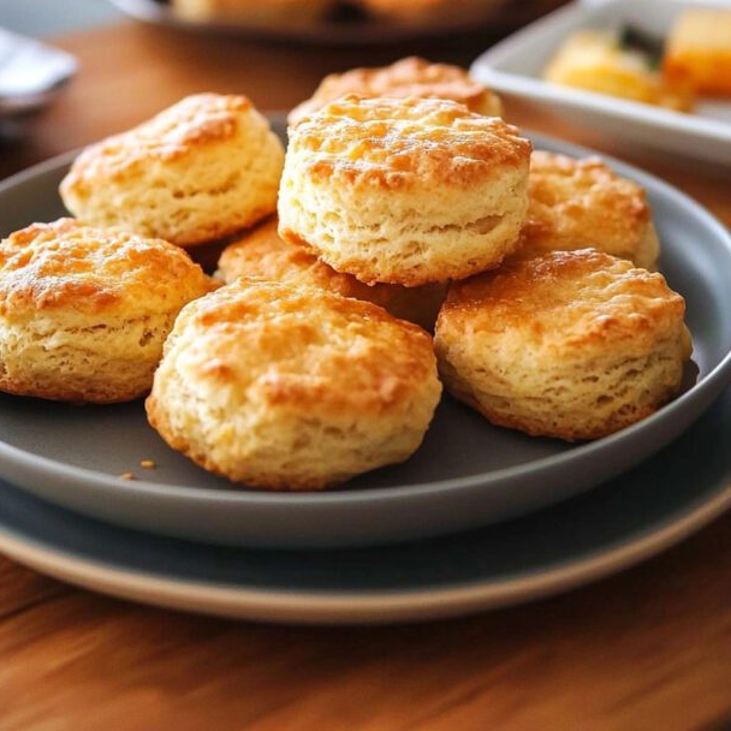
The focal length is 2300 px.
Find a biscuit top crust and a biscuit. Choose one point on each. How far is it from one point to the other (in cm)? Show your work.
Biscuit top crust: at (299, 350), depth: about 51.6 cm
Biscuit: at (291, 386), depth: about 50.0 cm
Difference across the image: about 0.7 cm
Depth difference = 51.6 - 50.0 = 1.6 cm
Distance = sqrt(difference across the image^2 + depth difference^2) = sqrt(0.7^2 + 1.6^2) = 1.7 cm
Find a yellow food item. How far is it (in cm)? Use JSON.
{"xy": [614, 71], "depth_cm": 77.1}
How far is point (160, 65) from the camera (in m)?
0.856
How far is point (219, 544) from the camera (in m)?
0.498
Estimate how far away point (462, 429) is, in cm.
53.7
